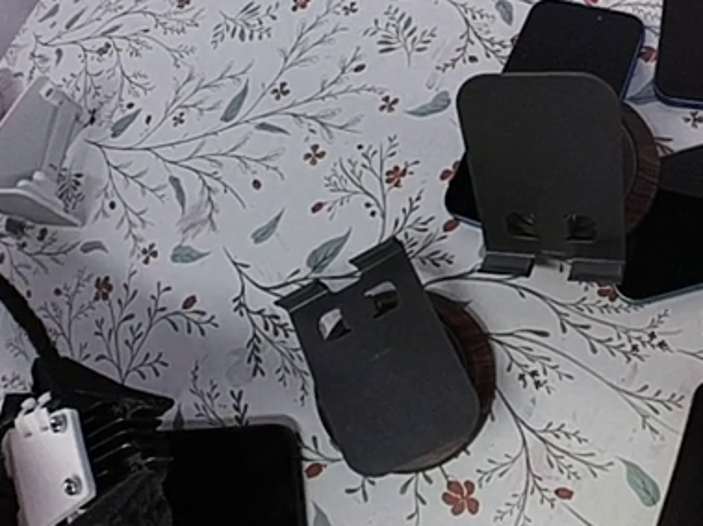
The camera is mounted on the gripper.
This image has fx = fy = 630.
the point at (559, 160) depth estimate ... 25 centimetres
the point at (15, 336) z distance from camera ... 45 centimetres
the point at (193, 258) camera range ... 39 centimetres
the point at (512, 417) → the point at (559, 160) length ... 12 centimetres
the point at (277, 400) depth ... 34 centimetres
